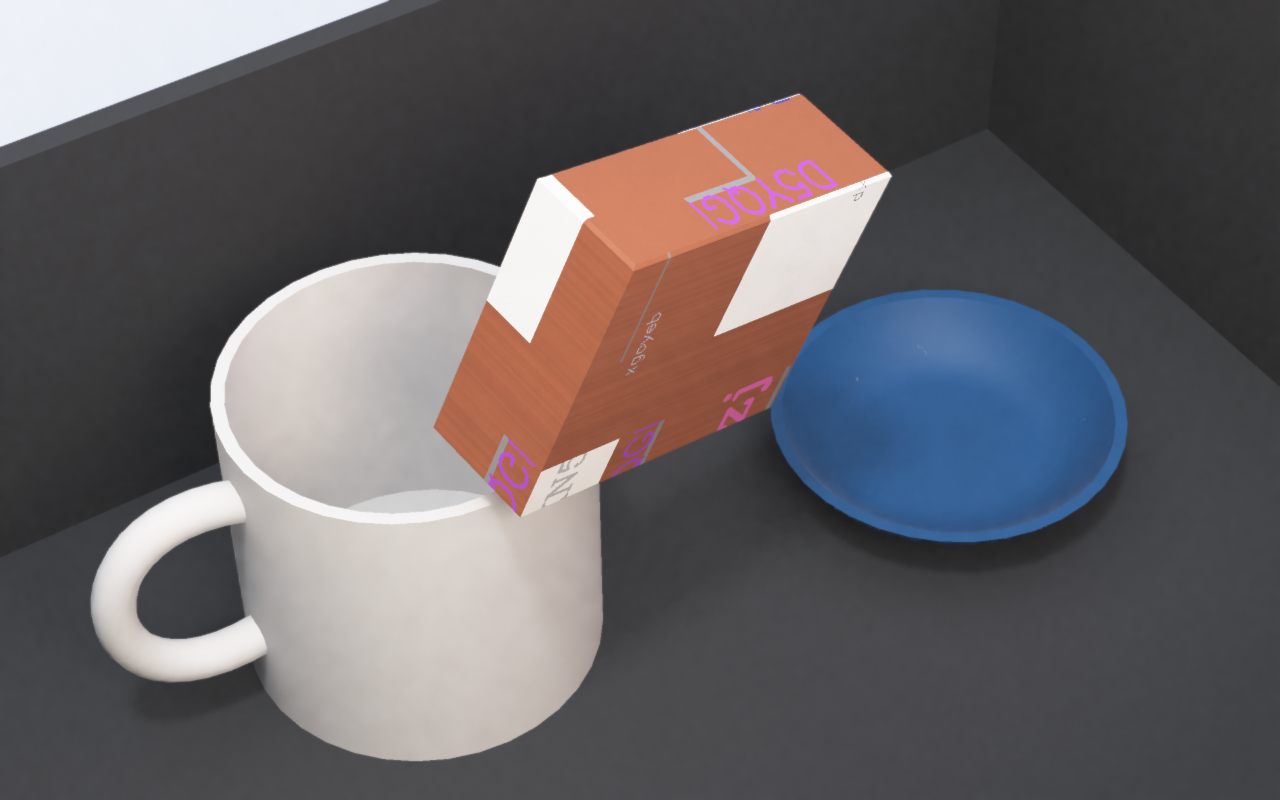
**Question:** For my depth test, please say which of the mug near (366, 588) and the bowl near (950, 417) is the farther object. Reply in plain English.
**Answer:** The bowl is further away.

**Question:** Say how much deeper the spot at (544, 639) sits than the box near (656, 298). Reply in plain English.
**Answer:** 3.4 in.

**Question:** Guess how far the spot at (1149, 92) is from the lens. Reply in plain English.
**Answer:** 29.4 in from the camera.

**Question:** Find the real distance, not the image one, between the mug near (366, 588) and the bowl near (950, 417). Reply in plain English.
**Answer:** I'd say 7.2 in.

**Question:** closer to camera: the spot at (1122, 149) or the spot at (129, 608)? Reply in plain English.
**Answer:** It looks like the spot at (129, 608) is nearer.

